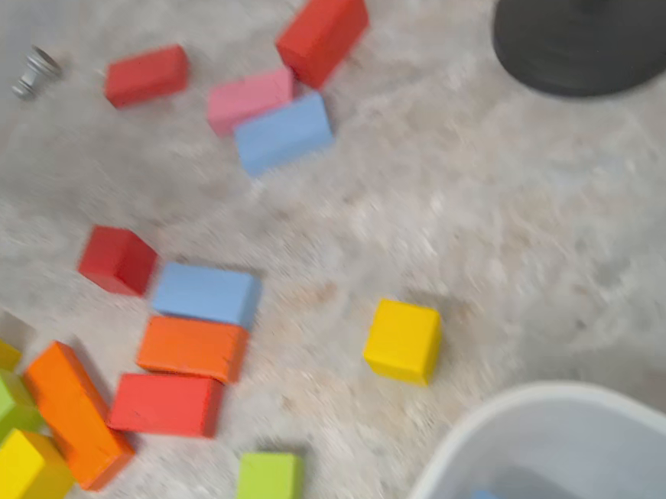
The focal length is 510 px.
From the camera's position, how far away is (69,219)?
39.6cm

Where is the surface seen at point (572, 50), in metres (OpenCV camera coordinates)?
(0.140, -0.106, 0.311)

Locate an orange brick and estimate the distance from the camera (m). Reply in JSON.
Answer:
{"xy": [193, 348], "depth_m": 0.295}

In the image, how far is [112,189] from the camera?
39.8cm

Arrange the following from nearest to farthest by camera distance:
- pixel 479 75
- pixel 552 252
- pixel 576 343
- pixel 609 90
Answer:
pixel 576 343 < pixel 552 252 < pixel 609 90 < pixel 479 75

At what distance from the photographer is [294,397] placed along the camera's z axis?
0.919 feet

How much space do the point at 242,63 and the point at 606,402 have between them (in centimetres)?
34.5

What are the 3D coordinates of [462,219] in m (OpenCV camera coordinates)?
(0.076, -0.014, 0.300)

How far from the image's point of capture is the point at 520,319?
0.262 meters

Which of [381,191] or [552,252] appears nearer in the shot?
[552,252]

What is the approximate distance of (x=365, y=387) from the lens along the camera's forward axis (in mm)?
270

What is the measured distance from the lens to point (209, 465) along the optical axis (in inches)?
10.88

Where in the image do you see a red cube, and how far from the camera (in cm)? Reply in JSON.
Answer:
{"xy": [115, 260], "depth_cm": 32.2}

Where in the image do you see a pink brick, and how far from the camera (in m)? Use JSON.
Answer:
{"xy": [249, 98], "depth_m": 0.372}

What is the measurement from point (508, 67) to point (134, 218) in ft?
0.879

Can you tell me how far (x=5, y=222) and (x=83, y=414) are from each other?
0.194m

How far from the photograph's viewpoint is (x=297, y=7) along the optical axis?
42.8 cm

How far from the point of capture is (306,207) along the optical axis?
0.337 m

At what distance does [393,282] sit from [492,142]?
0.102 m

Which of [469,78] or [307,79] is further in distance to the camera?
[307,79]
